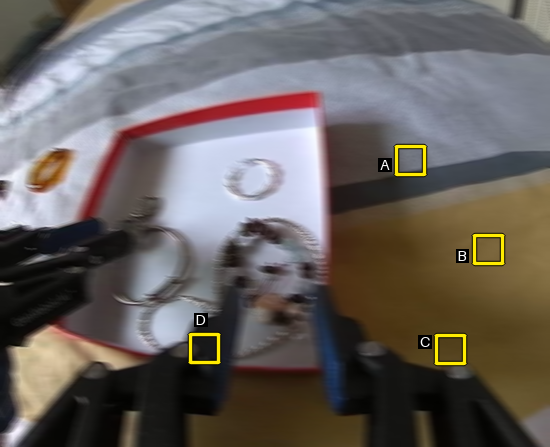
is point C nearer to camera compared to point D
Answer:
No.
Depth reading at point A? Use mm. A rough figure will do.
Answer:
About 215 mm.
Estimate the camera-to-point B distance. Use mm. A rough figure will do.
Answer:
About 167 mm.
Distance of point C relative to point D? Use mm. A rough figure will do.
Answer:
About 146 mm.
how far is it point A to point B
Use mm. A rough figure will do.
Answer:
About 94 mm.
